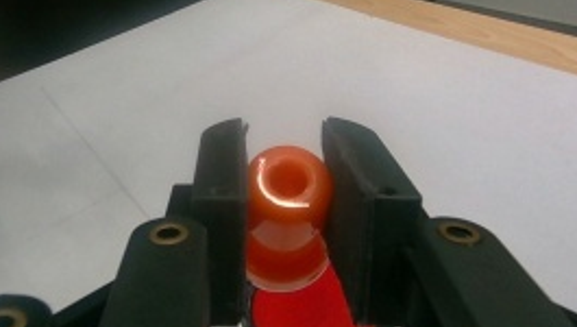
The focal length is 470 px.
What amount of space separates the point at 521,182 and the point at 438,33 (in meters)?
0.228

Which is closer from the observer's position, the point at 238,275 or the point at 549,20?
the point at 238,275

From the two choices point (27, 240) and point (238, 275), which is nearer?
point (238, 275)

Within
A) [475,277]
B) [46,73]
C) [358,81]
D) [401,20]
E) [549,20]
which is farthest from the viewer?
[549,20]

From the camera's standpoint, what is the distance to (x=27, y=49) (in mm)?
563

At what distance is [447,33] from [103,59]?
33.6cm

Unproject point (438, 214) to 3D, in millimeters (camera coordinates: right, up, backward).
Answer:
(79, -27, -262)

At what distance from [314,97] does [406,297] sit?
0.970ft

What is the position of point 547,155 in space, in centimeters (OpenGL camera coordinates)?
(15.0, 0.5, -29.0)

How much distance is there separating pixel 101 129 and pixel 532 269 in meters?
0.299

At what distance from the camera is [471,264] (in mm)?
67

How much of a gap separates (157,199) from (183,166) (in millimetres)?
33

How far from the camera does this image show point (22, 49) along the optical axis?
0.558m

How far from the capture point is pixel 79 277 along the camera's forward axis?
0.252 m

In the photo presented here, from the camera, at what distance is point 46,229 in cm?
28.2

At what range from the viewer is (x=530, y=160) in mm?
289

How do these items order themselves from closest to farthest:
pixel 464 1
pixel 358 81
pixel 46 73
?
pixel 358 81 < pixel 46 73 < pixel 464 1

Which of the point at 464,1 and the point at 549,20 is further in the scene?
the point at 464,1

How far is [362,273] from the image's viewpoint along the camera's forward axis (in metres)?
0.081

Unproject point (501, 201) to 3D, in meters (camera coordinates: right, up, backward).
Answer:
(0.113, -0.020, -0.266)

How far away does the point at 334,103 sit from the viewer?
357mm

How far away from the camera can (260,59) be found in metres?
0.422

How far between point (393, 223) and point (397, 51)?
13.91 inches
